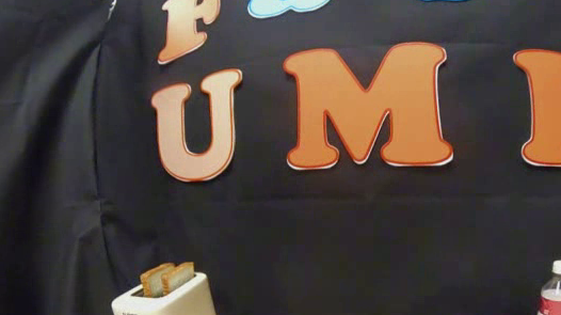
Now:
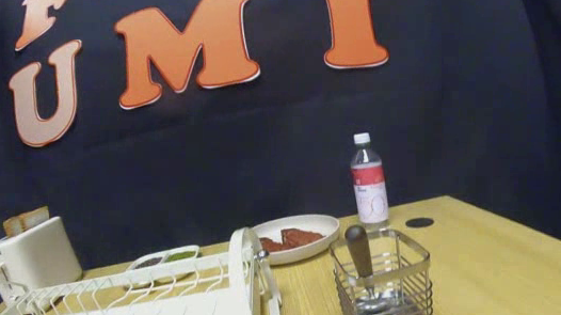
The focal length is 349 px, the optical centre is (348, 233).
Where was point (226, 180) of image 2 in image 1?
[396, 268]
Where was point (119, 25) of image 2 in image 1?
[290, 63]
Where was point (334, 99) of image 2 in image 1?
[523, 200]
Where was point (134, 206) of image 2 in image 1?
[287, 273]
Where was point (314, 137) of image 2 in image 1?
[496, 239]
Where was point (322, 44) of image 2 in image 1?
[520, 132]
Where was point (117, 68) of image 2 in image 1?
[286, 117]
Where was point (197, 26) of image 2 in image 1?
[384, 85]
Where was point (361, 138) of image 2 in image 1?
[559, 266]
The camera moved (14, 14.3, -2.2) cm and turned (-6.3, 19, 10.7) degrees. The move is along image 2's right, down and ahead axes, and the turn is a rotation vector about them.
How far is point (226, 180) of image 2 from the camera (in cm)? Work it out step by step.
In image 1: (396, 268)
Lens distortion: too large to triangulate
Depth by eye ~ 74.8 cm
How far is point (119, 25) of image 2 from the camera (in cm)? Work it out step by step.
In image 1: (290, 63)
Lens distortion: too large to triangulate
Depth by eye ~ 55.9 cm
